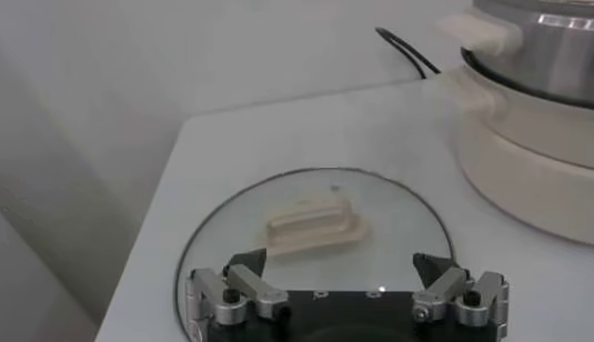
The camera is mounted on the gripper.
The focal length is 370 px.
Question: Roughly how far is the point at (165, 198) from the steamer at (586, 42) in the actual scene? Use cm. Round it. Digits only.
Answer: 45

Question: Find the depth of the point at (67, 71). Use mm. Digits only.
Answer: 588

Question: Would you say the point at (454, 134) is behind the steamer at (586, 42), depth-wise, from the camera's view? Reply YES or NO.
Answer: YES.

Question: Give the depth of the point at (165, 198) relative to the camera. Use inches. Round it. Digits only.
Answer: 19

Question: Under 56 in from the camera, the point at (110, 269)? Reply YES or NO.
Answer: YES.

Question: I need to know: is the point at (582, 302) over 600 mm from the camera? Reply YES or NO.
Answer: NO.

